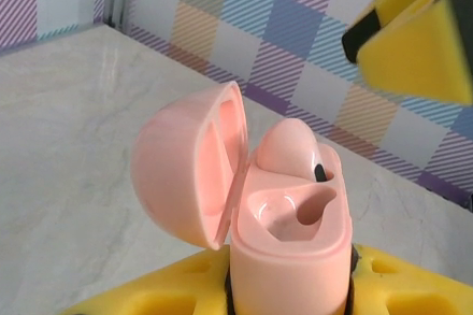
sideways + vertical offset from gripper axis to the pink charging case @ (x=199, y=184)
Give it in inches.

left: 0.6, up: 1.4

Specify the displacement of the fingertips to the pale pink earbud, resolved along the gripper's left-right, up-down and forward-back axes. Give it in inches.

left: 0.0, up: 1.1, forward: 0.2

